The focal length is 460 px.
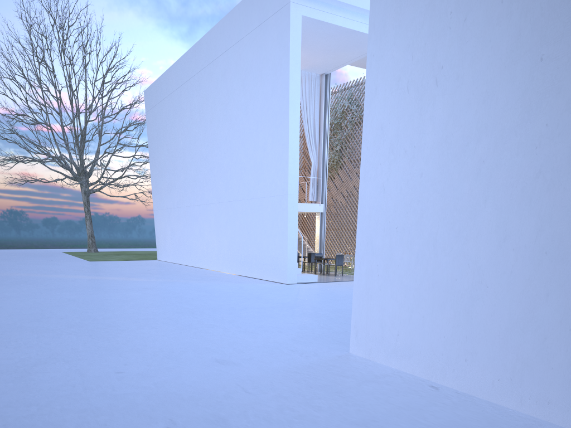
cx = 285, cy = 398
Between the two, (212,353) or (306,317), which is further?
(306,317)

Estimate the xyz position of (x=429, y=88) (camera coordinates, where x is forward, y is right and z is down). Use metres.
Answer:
(2.41, 0.75, -1.62)

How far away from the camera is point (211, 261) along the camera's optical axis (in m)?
10.3

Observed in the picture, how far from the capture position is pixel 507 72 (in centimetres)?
205

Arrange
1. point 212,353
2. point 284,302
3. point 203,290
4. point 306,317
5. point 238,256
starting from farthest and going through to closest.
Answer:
point 238,256 > point 203,290 > point 284,302 > point 306,317 > point 212,353

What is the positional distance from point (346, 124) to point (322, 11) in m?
4.48

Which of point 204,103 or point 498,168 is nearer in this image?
point 498,168

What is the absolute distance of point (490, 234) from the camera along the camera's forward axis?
2244 mm

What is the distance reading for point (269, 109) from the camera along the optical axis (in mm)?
7288

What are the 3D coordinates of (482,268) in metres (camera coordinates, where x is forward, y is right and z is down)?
(2.31, 0.99, -0.66)

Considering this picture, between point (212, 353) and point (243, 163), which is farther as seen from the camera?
point (243, 163)

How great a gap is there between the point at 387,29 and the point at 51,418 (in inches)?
109

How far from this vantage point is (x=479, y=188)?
225cm

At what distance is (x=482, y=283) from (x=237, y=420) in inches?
55.7

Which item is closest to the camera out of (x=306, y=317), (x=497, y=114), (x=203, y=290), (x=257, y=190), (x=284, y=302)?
(x=497, y=114)

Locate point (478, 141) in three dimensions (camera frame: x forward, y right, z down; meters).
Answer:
(2.22, 0.93, -1.24)

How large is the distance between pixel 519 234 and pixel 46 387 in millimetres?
2545

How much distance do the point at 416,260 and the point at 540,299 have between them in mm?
788

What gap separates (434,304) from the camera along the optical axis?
103 inches

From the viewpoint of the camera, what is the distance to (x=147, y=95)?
39.9 ft

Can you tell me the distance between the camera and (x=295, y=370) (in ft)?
9.55

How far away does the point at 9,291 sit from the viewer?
6523 millimetres

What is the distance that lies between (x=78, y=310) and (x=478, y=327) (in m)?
4.21
